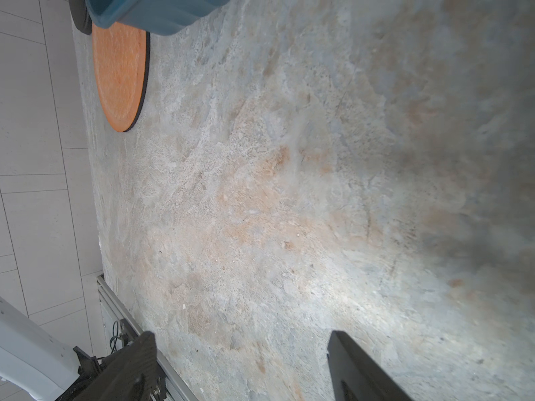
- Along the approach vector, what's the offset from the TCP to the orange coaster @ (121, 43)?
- Roughly 32.1 centimetres ahead of the tips.
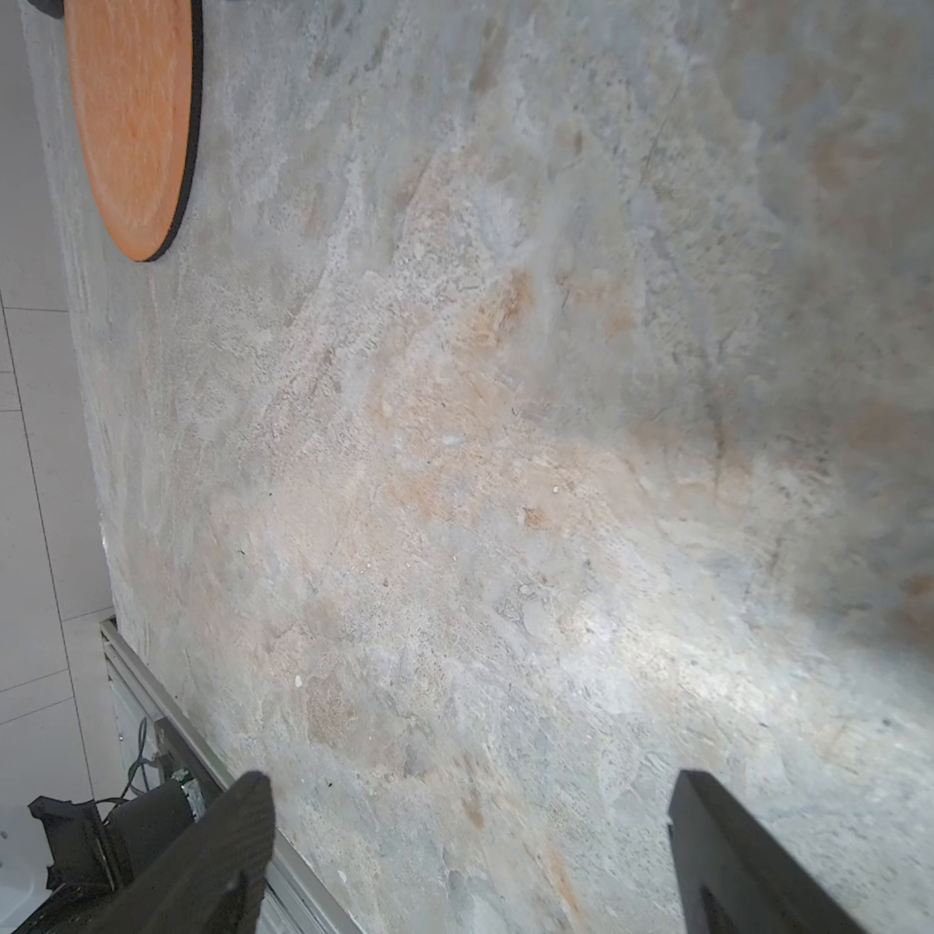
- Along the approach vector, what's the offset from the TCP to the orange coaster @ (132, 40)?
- Roughly 31.2 centimetres ahead of the tips.
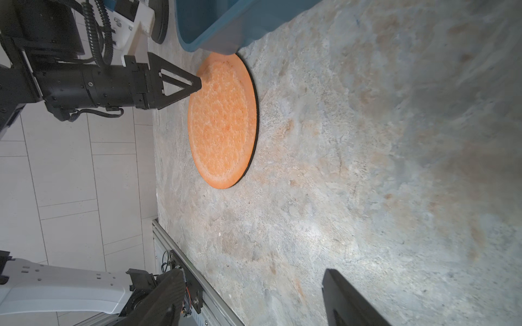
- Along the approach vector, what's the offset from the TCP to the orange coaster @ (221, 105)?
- Roughly 25.9 centimetres ahead of the tips.
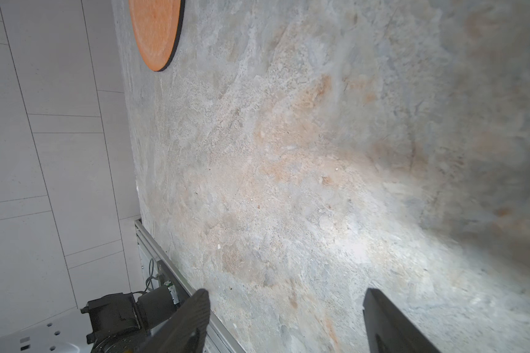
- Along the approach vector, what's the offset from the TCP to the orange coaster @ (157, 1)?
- Roughly 29.9 centimetres ahead of the tips.
